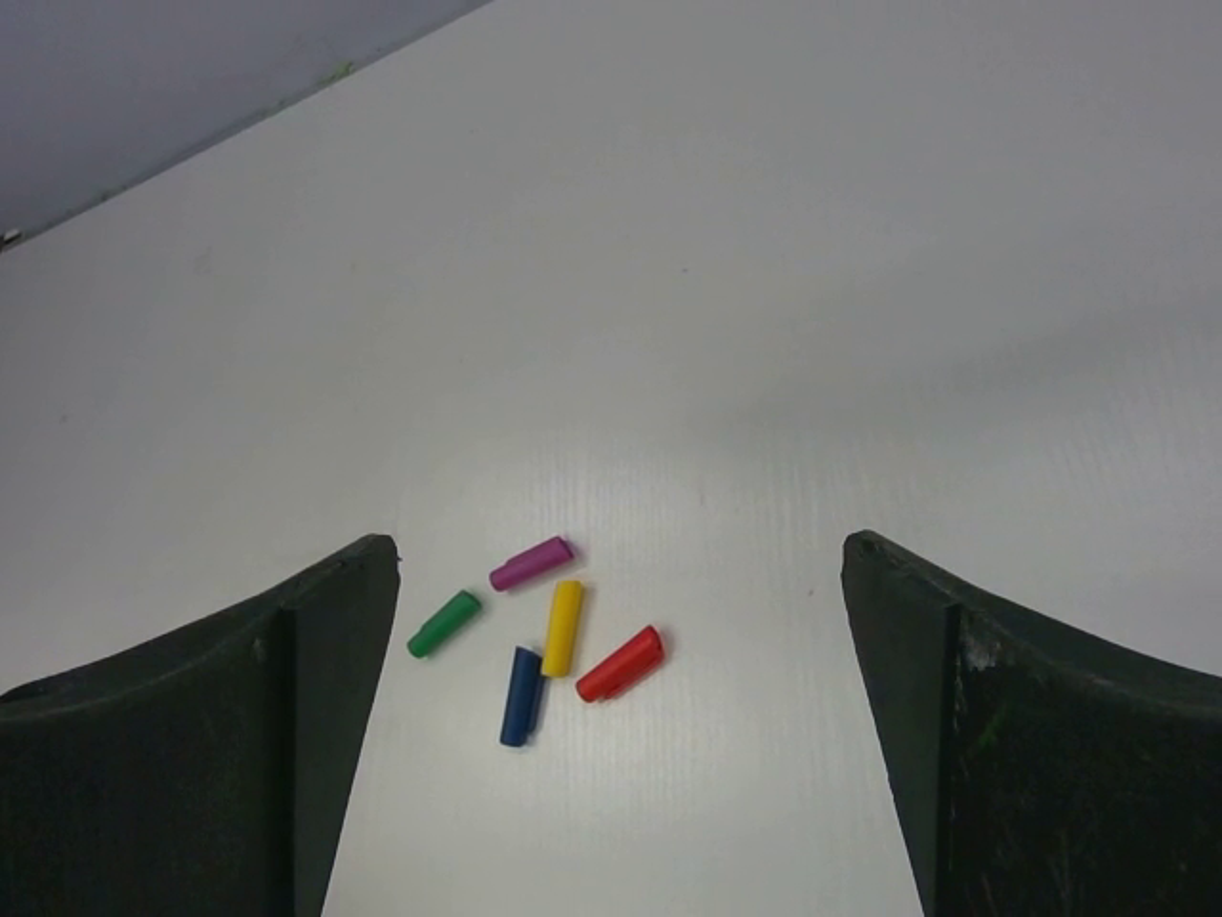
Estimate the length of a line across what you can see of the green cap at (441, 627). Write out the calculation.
Real size ≈ 4.3 cm
Edges: (413, 656), (474, 595)
Size in pixels = √((474 - 413)² + (656 - 595)²) = 86 px
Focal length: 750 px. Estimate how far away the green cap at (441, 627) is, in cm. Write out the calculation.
Distance = focal length · real size / size in pixels = 750 · 4.3 / 86 = 37.5 cm
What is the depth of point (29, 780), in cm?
5.8
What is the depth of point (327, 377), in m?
0.455
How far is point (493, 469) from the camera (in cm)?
37.6
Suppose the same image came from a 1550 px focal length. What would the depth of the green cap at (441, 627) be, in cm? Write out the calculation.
Distance = focal length · real size / size in pixels = 1550 · 4.3 / 86 = 77.5 cm
